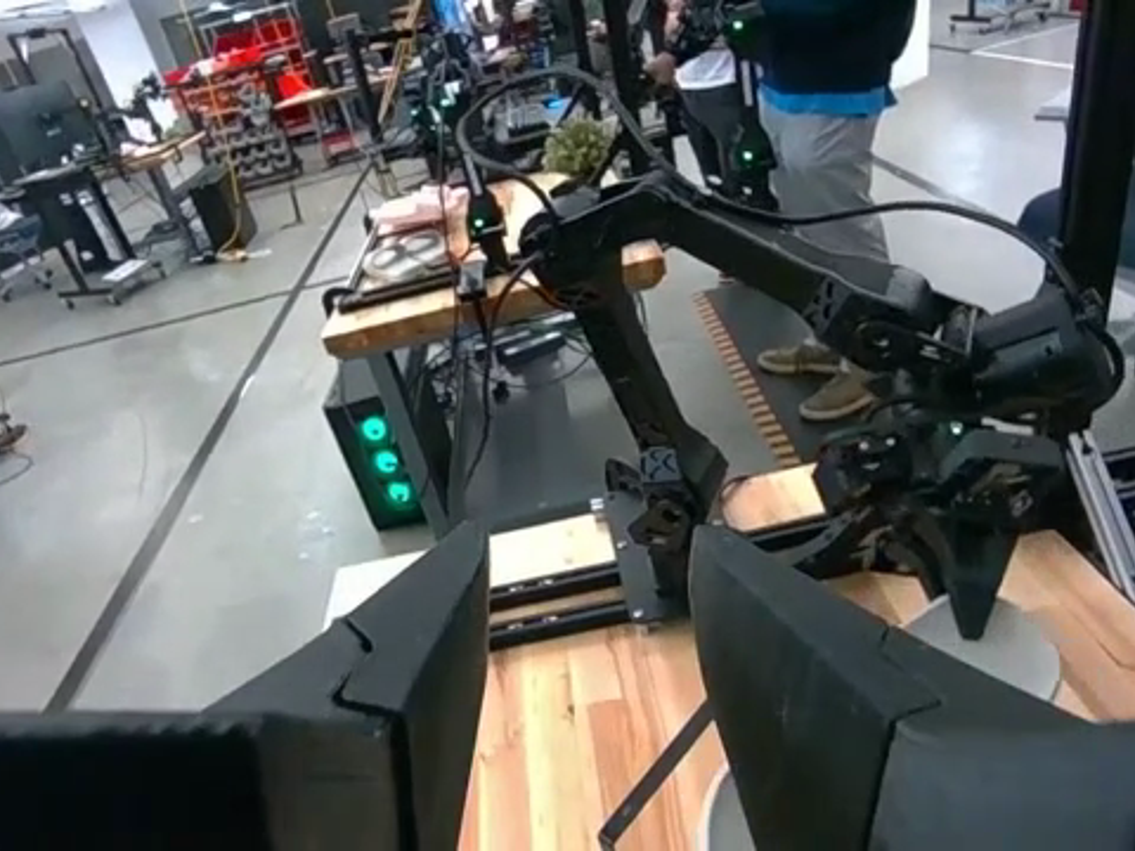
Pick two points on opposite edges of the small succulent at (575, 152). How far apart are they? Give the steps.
Actual span ~ 16.0 cm
Edge pixels: (568, 176), (587, 118)
Apparent span = sqrt((587 - 568)**2 + (176 - 118)**2) = 61 px
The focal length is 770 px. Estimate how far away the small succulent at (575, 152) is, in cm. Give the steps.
Depth = focal length * actual span / apparent span = 770 * 16.0 / 61 = 202.0 cm
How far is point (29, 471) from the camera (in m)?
3.659
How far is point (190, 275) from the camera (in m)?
6.053
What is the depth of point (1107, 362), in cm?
49.3
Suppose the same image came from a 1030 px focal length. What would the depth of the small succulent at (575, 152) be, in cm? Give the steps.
Depth = focal length * actual span / apparent span = 1030 * 16.0 / 61 = 270.2 cm
